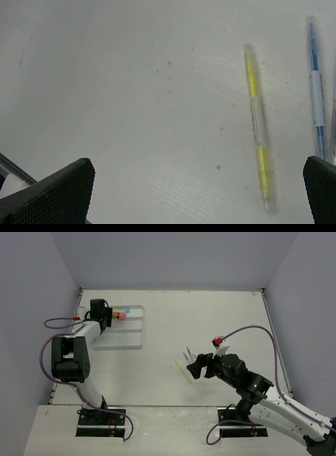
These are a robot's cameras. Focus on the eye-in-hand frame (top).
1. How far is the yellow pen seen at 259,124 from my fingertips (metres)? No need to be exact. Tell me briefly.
Roughly 0.18 m.
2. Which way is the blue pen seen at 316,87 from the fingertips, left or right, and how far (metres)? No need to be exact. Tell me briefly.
0.10 m to the right, approximately.
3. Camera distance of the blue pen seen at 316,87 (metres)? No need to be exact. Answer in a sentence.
The camera is 0.30 m from the blue pen seen at 316,87.
